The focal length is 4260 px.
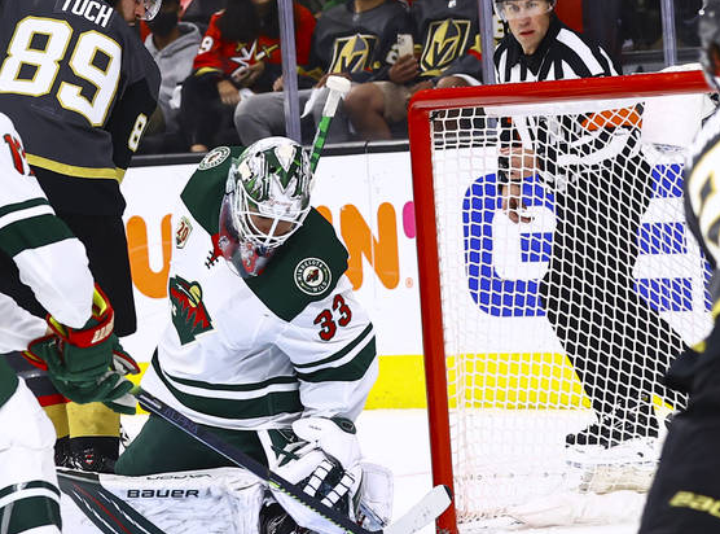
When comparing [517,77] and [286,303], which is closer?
[286,303]

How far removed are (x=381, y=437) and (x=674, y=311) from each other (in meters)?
3.55

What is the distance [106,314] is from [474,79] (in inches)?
247

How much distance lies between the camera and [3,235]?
6.63 m

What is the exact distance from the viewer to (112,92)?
10.2 metres

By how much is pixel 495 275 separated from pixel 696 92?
127cm

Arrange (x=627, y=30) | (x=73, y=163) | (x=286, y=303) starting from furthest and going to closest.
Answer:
(x=627, y=30), (x=73, y=163), (x=286, y=303)

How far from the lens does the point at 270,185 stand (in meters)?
8.35

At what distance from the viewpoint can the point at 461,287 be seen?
9428mm

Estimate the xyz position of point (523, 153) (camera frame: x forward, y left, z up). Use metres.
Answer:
(9.53, -0.37, 0.25)

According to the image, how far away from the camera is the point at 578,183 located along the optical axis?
9.66 metres

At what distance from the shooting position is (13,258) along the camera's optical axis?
6.66 metres

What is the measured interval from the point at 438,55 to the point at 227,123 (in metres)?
0.97

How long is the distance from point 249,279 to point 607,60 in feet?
7.97

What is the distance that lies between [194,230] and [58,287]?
236 cm

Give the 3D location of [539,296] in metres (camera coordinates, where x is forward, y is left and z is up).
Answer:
(9.73, -0.41, -0.07)

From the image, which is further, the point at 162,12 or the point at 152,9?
the point at 162,12

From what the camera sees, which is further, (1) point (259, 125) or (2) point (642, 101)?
(1) point (259, 125)

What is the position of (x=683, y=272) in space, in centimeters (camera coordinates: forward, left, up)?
(926, -70, -1)

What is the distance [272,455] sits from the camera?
859cm

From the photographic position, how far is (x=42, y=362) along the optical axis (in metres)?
7.72

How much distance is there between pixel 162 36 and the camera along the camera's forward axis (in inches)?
597

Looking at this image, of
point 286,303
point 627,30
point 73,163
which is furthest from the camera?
point 627,30
